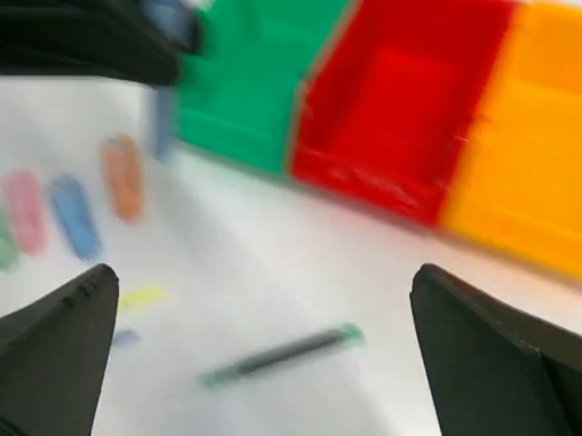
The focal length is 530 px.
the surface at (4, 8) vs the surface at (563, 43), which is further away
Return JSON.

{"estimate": "surface at (563, 43)"}

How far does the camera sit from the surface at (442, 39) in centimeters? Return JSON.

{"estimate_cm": 43.2}

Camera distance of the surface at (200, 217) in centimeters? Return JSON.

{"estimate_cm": 42.3}

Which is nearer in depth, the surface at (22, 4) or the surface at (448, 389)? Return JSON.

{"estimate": "surface at (448, 389)"}

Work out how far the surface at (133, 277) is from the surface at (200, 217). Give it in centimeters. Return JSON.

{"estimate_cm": 7.0}

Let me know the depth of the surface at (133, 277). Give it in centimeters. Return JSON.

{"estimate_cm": 40.6}

